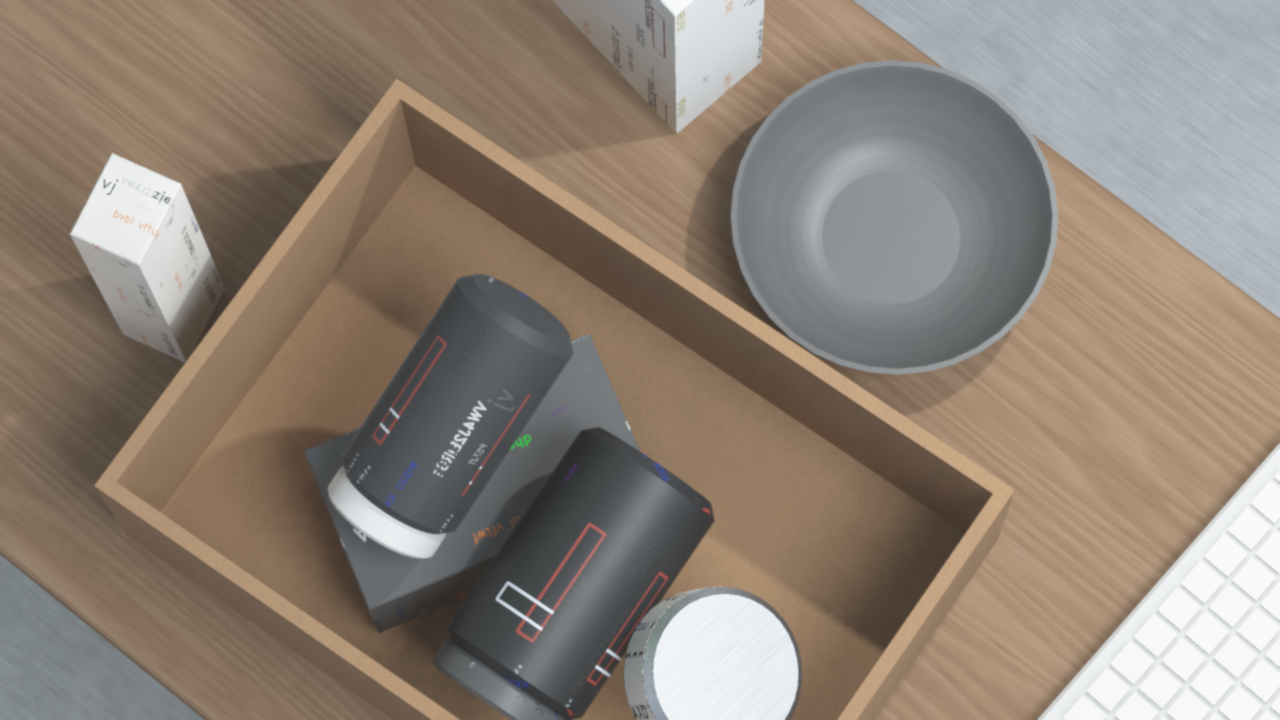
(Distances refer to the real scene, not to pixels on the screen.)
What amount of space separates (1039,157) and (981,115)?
0.138ft

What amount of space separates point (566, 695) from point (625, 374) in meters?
0.23

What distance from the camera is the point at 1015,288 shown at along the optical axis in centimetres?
218.0

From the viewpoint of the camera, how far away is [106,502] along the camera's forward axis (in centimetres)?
210.0

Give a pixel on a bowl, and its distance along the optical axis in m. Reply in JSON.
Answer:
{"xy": [894, 217], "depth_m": 2.216}

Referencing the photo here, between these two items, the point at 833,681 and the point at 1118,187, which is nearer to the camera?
the point at 833,681

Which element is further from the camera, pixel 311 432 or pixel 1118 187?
pixel 1118 187

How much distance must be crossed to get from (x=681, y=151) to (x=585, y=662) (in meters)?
0.33

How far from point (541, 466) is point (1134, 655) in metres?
0.32

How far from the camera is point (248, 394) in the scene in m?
2.20

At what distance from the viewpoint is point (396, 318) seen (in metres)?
2.21

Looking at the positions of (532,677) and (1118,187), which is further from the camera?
(1118,187)

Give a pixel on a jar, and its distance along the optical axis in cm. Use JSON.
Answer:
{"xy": [450, 415], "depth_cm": 203.1}

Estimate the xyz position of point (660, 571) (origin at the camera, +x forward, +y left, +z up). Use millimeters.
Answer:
(2045, -10, -105)

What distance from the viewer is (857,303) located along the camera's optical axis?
2.20 m

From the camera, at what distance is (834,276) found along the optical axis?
7.244 ft

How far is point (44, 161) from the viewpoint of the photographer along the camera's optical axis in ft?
7.33

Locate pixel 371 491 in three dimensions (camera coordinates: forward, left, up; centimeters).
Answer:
(204.5, 13.3, -6.5)

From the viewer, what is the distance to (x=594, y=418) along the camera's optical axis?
212.2cm
